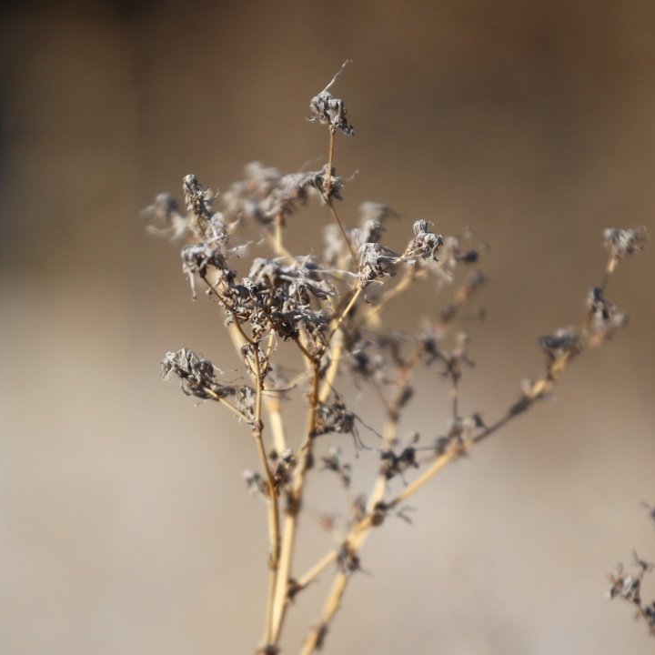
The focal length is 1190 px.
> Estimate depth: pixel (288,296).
9.3 inches
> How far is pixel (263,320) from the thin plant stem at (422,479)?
3.2 inches
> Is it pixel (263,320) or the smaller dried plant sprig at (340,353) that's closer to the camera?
Pixel (263,320)
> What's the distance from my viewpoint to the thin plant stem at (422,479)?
11.8 inches
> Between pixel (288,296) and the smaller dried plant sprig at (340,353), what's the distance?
2.4 inches
